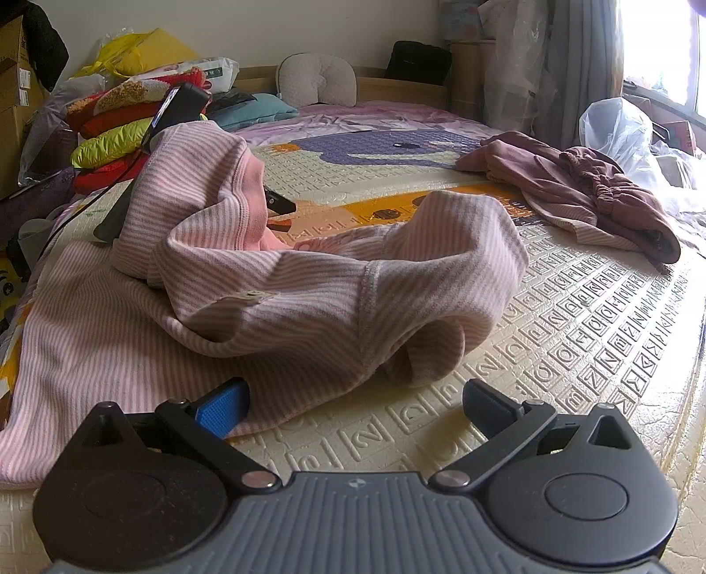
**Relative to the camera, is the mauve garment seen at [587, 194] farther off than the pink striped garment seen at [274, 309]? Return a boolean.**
true

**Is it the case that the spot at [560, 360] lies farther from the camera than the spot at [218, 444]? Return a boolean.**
true

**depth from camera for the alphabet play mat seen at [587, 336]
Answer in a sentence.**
The alphabet play mat seen at [587, 336] sits 18.5 cm from the camera.

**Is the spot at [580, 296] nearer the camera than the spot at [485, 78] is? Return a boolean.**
true

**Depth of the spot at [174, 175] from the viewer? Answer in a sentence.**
The distance from the camera to the spot at [174, 175] is 18.3 cm.

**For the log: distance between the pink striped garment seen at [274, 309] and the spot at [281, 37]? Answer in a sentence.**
As the crow flies, the pink striped garment seen at [274, 309] to the spot at [281, 37] is 170.1 cm.

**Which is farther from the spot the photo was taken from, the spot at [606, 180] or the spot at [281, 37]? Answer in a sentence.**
Looking at the spot at [606, 180] and the spot at [281, 37], the one further back is the spot at [281, 37].

